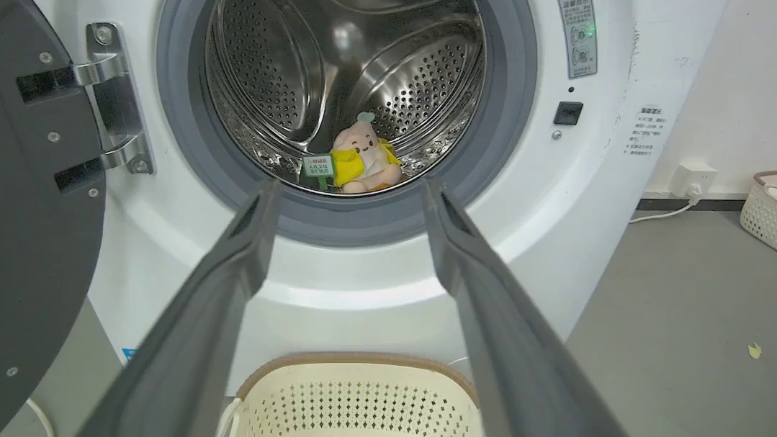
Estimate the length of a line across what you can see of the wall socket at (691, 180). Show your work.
Physical size ≈ 10.6 cm
Endpoints: (682, 197), (701, 163)
Apparent size = √((701 − 682)² + (197 − 163)²) = 39 px
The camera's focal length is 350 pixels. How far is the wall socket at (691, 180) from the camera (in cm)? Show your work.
Depth = focal length × physical size ÷ apparent size = 350 × 10.6 ÷ 39 = 95.1 cm
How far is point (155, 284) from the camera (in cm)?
40.5
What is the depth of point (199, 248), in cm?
40.1
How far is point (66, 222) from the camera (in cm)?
28.3
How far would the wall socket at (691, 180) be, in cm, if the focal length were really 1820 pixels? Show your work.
Depth = focal length × physical size ÷ apparent size = 1820 × 10.6 ÷ 39 = 494.7 cm
